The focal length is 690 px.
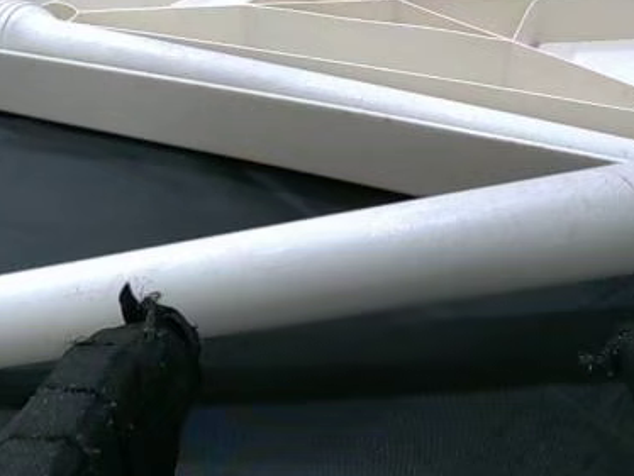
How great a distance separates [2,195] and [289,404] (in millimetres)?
177

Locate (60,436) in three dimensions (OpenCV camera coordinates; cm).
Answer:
(-2.5, 1.9, 6.9)

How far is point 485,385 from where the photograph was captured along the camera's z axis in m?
0.20

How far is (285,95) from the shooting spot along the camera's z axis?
1.003ft

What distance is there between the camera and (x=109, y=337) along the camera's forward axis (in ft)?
0.30

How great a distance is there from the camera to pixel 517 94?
298mm

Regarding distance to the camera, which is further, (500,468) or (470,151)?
(470,151)

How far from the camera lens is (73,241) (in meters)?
0.27

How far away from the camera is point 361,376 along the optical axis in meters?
0.21

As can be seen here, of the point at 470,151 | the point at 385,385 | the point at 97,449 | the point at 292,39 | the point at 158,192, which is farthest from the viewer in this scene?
the point at 292,39

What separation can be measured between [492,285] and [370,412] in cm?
5.0

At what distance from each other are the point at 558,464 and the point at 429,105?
0.529ft

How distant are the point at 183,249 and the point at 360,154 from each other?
0.12 metres

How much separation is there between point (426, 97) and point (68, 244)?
15.7 cm

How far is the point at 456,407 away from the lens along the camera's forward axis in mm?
195

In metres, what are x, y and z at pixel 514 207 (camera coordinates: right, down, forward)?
(0.051, -0.008, 0.176)

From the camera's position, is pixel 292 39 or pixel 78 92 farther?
pixel 292 39

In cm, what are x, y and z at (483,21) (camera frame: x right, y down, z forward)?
(10.4, -13.5, 42.5)

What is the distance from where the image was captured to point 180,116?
321 millimetres

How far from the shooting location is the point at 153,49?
337 millimetres

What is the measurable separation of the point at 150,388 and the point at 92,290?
0.351ft

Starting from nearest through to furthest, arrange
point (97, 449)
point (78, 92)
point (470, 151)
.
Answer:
point (97, 449)
point (470, 151)
point (78, 92)

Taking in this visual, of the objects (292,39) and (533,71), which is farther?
(292,39)
